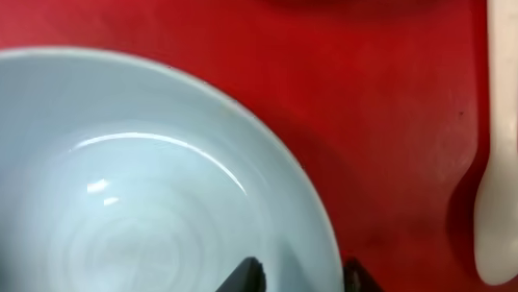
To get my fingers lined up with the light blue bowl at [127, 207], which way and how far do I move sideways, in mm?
58 mm to the left
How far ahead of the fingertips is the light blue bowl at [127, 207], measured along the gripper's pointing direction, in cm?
2.2 cm
